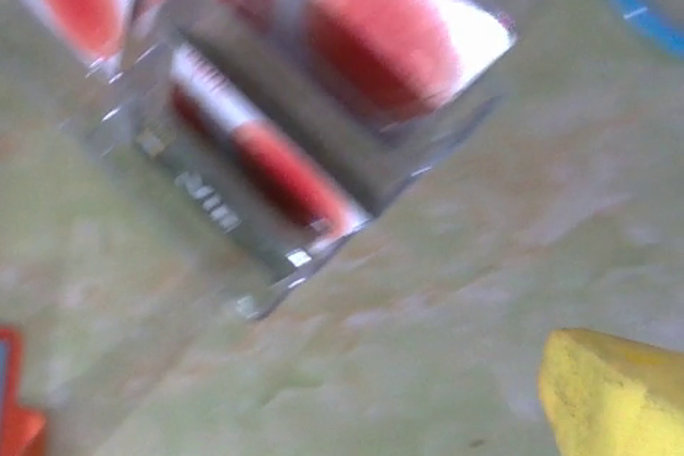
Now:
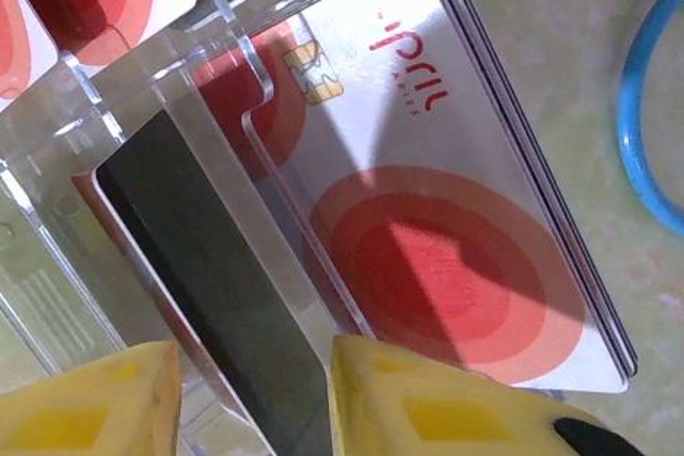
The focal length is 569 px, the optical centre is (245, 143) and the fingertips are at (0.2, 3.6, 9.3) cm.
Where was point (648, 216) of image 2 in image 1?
[683, 63]
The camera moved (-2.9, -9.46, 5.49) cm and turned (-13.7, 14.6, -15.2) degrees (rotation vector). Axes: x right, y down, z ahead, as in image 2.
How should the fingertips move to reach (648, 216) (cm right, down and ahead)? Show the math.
Same point in image 1: (683, 63)
Lens distortion: small
Without the rotation = (683, 63) rotated by (13.7, -14.6, 15.2) degrees = (520, 31)
Parallax in y = 31 − 216 = -185 px
Pixels from centre = 31 − 143 = -112 px
Depth = (focal length × move down − pixels from centre × move ahead) ÷ parallax = (569 × (-9.46) − (-112) × 5.49) ÷ (-185) = (-5382.74 − (-614.88)) ÷ (-185) = -4767.86 ÷ (-185) = 25.8 cm
Right of the camera ≈ 18.6 cm
Down from the camera ≈ 3.3 cm
From the fingertips = (right, down, depth) − fingertips = (18.6, 3.3, 25.8) − (0.2, 3.6, 9.3) = (18.4, -0.3, 16.5) cm
Between the fingers? no
